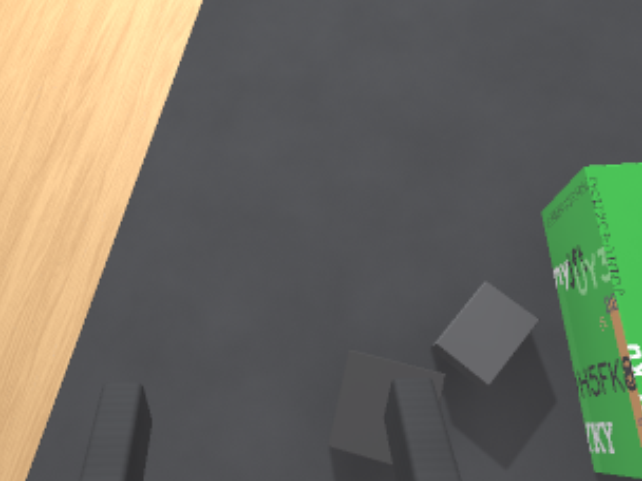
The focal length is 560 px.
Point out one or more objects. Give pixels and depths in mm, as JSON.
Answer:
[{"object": "block", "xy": [484, 334], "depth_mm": 286}]

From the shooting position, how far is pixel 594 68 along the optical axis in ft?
1.157

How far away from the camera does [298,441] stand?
0.937 feet

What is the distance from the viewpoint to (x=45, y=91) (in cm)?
138.7

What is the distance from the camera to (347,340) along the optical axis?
0.302 metres

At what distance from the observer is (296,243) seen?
32.0 centimetres

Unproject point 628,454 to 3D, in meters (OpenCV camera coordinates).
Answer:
(0.124, 0.088, 0.249)

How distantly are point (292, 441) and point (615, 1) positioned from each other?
32.8 cm

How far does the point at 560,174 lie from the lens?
1.086 ft

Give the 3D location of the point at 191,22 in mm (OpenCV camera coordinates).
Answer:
(-349, -577, 1446)

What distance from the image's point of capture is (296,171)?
0.334 metres

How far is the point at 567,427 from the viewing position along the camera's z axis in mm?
288
